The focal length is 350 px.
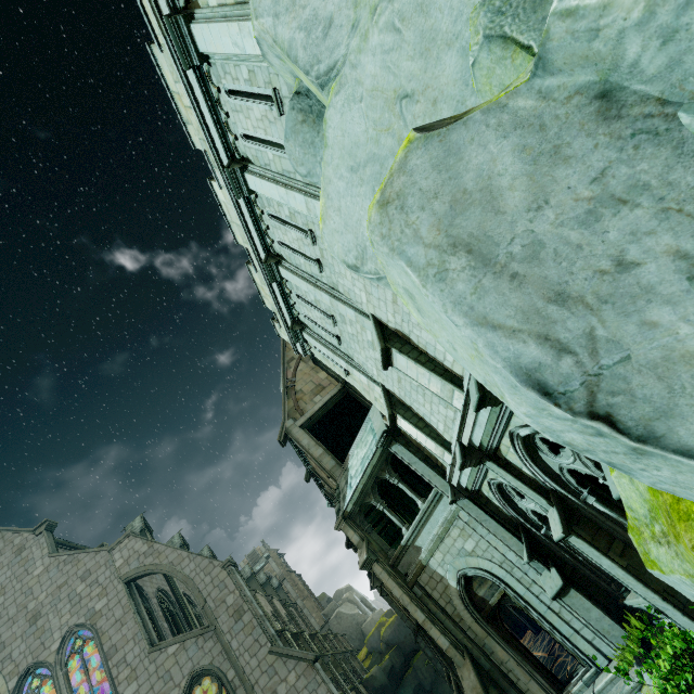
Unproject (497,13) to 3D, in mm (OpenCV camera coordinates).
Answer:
(967, -2147, 2234)

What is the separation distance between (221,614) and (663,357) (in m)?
22.8

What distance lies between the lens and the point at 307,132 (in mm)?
5465

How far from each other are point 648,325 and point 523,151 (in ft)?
3.60

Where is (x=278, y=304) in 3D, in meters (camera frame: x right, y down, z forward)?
(-2.90, -1.81, 14.62)

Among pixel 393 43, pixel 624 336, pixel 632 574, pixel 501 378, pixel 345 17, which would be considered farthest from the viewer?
pixel 632 574

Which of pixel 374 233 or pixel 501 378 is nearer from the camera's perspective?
pixel 501 378

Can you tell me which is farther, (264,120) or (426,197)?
(264,120)

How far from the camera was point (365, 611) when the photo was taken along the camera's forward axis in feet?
186

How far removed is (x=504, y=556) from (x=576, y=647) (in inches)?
104

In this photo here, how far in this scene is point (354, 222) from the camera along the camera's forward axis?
4.43 m

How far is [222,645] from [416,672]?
35.9m

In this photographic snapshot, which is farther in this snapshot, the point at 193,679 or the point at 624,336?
the point at 193,679

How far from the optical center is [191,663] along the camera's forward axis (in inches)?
668

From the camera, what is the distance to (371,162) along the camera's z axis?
12.5 feet

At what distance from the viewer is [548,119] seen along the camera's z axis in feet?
5.90

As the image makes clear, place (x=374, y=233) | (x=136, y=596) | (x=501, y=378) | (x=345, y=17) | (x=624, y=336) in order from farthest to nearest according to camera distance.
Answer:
(x=136, y=596) → (x=345, y=17) → (x=374, y=233) → (x=501, y=378) → (x=624, y=336)

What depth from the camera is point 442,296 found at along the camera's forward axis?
221 cm

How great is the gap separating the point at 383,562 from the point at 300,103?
14711mm

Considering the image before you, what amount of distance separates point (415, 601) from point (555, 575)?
5286 millimetres

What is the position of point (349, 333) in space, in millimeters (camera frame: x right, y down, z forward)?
(92, -461, 11789)

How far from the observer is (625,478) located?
4316 millimetres

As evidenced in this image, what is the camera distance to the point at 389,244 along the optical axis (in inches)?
94.4
